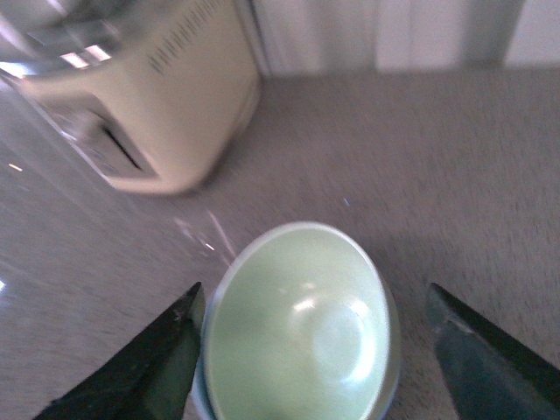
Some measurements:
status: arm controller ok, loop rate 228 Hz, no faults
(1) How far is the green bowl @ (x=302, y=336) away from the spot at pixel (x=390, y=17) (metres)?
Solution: 0.370
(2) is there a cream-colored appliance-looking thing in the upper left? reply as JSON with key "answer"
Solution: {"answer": "yes"}
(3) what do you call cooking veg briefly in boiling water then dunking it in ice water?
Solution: Blanching
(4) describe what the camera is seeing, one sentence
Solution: A glossy, pale green bowl sits on a speckled gray surface between two dark gripper fingers, with a blurry cream-colored appliance with a lever at the upper left.
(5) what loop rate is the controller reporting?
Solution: 228 Hz
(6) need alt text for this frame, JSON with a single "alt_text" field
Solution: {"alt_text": "Wrist camera view of a pale green bowl between dark gripper fingers on a gray countertop, with a cream-colored appliance behind it"}
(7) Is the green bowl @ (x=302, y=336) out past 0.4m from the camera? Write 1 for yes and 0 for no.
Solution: 0
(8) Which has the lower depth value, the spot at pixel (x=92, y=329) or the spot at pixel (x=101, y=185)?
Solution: spot at pixel (x=92, y=329)
